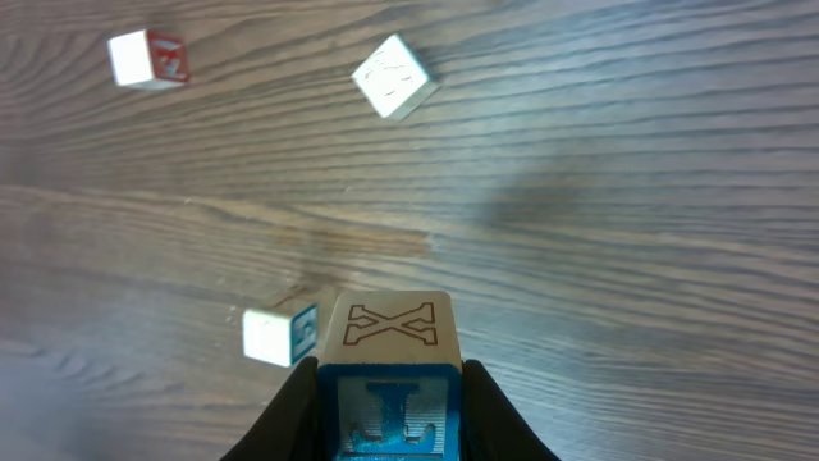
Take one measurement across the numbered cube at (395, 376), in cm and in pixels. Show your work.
Actual span ~ 2.9 cm
Endpoints: (319, 376), (460, 376)
Span in the image = 460 - 319 = 141 px
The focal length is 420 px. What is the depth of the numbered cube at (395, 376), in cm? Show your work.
Distance from the camera = focal length * actual span / span in the image = 420 * 2.9 / 141 = 8.6 cm
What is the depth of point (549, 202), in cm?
22.7
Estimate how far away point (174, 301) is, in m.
0.335
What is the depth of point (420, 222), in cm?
25.3
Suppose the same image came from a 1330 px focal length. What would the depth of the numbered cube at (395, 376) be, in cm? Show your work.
Distance from the camera = focal length * actual span / span in the image = 1330 * 2.9 / 141 = 27.4 cm
